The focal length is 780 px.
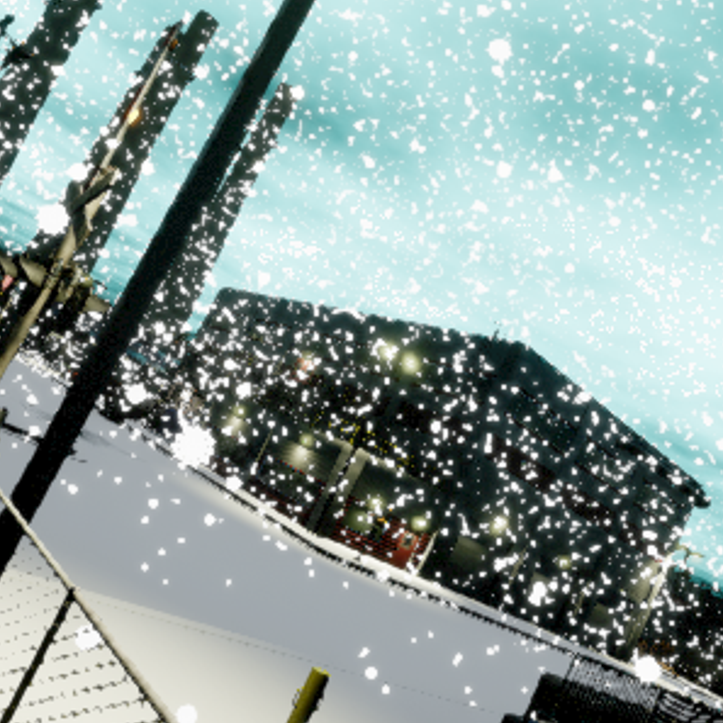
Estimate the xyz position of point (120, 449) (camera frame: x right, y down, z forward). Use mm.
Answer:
(-11350, 4237, 37140)

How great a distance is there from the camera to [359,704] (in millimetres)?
12222

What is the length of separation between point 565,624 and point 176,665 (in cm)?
4855

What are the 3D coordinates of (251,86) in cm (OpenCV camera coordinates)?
(-89, -226, 650)

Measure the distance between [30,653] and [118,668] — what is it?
1114 millimetres

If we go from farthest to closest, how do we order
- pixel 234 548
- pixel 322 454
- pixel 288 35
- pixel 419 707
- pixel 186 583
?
pixel 322 454 > pixel 234 548 > pixel 186 583 > pixel 419 707 > pixel 288 35

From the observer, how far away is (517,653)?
107 feet

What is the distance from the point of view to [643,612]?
58482mm

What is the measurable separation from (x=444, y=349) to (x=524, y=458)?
349 inches

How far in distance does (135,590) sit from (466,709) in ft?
23.2

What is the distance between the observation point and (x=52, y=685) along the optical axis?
770 centimetres

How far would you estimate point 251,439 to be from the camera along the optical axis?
156ft

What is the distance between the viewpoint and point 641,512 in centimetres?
5651

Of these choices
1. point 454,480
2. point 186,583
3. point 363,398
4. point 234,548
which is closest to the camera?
point 186,583

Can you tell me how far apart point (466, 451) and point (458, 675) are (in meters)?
25.2

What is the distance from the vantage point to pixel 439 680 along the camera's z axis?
1880cm

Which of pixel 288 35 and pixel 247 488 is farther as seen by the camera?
pixel 247 488

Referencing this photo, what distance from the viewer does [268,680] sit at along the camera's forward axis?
1124 cm

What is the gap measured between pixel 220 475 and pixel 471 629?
67.7 feet

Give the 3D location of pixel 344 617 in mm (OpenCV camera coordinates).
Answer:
(-429, 7025, 21171)

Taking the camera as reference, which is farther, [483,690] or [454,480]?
[454,480]

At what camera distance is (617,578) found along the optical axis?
56.0 metres

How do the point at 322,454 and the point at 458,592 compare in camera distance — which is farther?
the point at 458,592
